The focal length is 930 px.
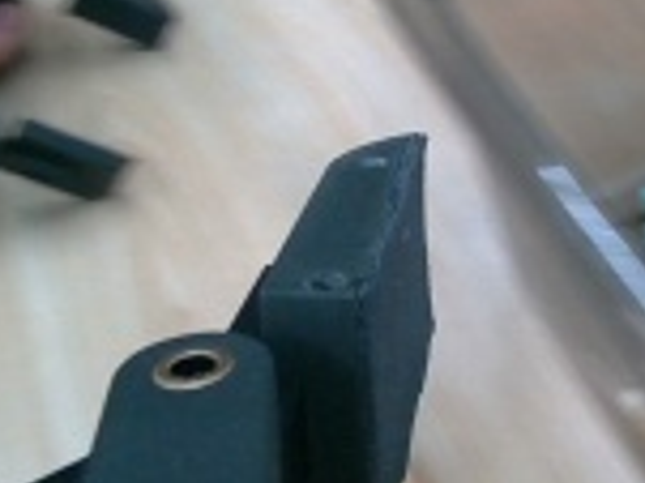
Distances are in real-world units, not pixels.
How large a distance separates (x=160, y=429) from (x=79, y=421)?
10.13 inches

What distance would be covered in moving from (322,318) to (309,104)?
30.0 cm

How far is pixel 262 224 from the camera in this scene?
33.9 centimetres

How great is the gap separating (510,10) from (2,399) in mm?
201

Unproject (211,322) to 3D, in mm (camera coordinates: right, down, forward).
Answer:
(-34, 26, 320)

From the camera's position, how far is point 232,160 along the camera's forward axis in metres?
0.361

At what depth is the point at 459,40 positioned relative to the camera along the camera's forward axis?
18.5 cm

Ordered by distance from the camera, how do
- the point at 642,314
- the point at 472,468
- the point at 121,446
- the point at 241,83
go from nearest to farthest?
the point at 121,446 → the point at 642,314 → the point at 472,468 → the point at 241,83

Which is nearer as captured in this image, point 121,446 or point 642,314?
point 121,446

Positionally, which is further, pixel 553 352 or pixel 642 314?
pixel 553 352

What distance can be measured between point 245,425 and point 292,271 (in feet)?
0.051

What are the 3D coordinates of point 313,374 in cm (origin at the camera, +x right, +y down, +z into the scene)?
(0.0, 1.0, 7.5)

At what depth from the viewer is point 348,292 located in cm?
7.3

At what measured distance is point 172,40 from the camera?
41.1 centimetres

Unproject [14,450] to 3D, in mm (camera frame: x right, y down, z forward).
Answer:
(-89, 62, 312)

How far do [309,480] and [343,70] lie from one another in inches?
12.17

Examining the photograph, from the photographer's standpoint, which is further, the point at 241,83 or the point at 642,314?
the point at 241,83

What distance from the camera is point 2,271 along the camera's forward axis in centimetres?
35.7

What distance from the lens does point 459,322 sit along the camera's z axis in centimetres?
29.5

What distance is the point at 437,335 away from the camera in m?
0.294

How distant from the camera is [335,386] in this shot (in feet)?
0.247

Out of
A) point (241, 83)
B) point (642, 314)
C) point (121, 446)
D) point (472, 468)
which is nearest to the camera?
point (121, 446)
